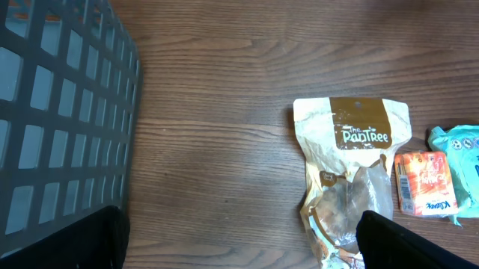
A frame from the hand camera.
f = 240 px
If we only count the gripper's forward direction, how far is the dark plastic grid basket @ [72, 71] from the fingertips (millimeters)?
Roughly 107 millimeters ahead of the tips.
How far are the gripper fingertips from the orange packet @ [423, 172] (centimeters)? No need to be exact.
Looks like 30 centimeters.
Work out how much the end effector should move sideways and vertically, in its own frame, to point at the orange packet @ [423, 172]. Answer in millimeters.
In the tool frame, pointing the fingers straight at the orange packet @ [423, 172] calls for a shift of 221 millimeters to the right and 97 millimeters down.
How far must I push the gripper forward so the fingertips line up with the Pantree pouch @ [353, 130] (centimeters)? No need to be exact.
Looks like 18 centimeters.
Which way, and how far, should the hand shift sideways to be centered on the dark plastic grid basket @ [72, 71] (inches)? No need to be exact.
Close to 5 inches to the left.
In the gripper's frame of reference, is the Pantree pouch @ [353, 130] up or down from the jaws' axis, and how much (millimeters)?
The gripper's vertical error to the Pantree pouch @ [353, 130], expressed in its own frame, is 46 millimeters down.
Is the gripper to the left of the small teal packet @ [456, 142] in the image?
Yes
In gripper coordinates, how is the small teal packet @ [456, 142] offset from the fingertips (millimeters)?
Move 269 millimeters to the right, 67 millimeters down and 194 millimeters forward.
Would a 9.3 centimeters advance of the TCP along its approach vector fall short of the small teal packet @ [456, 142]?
Yes
